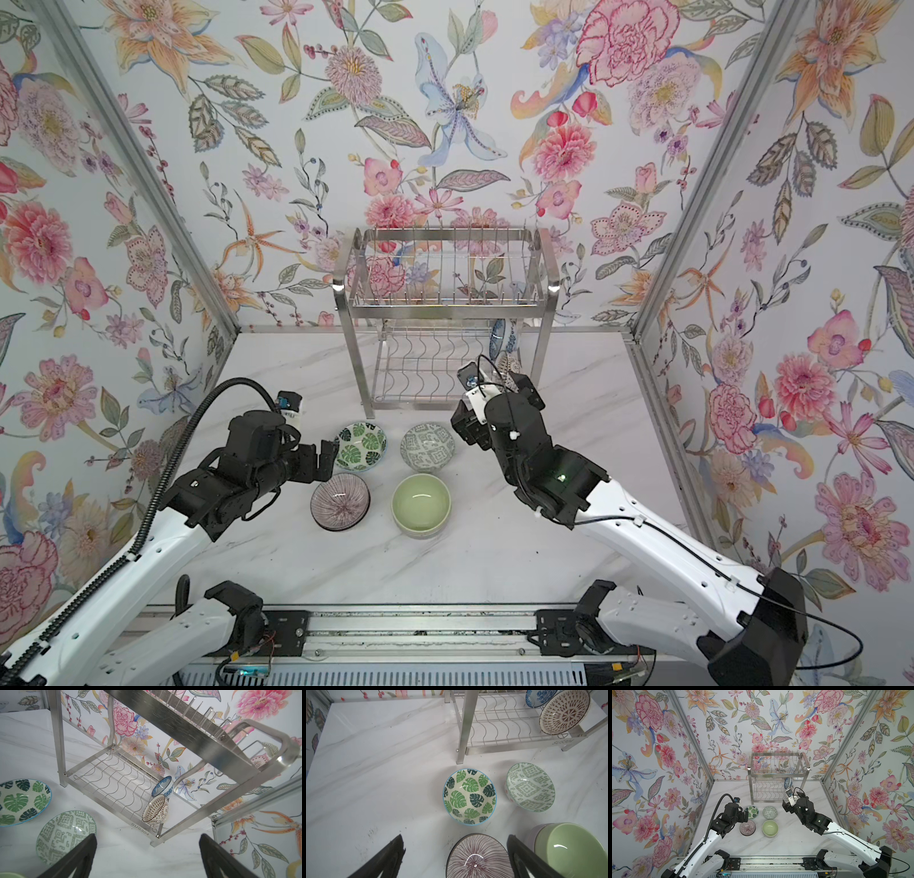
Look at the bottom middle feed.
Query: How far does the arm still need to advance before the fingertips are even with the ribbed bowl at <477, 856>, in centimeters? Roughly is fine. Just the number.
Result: 7
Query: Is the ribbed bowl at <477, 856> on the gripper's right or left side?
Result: right
